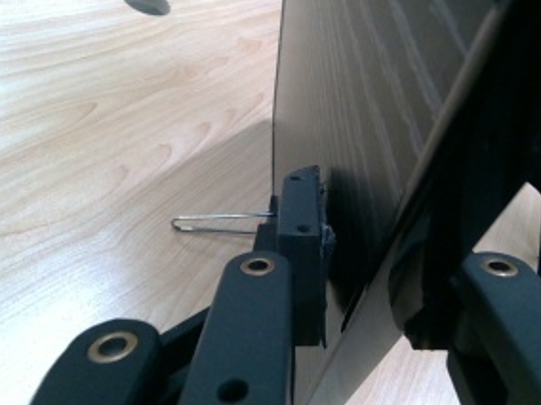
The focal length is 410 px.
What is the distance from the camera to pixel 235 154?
365 millimetres

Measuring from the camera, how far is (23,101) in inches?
12.44

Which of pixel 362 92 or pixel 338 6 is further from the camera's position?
pixel 338 6

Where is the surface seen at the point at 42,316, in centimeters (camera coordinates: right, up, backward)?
(-12.3, -6.2, -23.8)

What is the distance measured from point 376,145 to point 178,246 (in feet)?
0.77

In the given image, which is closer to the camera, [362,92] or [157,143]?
[362,92]

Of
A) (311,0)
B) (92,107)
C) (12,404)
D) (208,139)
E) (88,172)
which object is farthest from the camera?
(208,139)

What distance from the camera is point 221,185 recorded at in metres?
0.34

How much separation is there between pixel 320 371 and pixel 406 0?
0.301 ft

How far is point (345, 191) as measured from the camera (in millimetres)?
95

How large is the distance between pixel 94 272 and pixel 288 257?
209 millimetres

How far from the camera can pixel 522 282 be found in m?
0.07

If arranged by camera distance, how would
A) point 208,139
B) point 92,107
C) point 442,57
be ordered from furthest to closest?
point 208,139
point 92,107
point 442,57

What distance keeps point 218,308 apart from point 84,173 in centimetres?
26.4

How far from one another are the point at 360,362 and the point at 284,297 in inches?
1.59

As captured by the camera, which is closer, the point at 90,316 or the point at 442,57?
the point at 442,57

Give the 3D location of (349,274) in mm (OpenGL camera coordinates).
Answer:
(17, -15, -87)

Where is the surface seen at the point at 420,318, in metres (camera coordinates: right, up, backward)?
(0.030, -0.023, -0.081)

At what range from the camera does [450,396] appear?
0.983 feet

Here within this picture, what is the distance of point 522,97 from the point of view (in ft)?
0.15

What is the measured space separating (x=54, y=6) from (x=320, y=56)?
337 millimetres

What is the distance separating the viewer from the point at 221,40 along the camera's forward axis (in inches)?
18.16

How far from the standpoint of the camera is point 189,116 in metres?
0.37
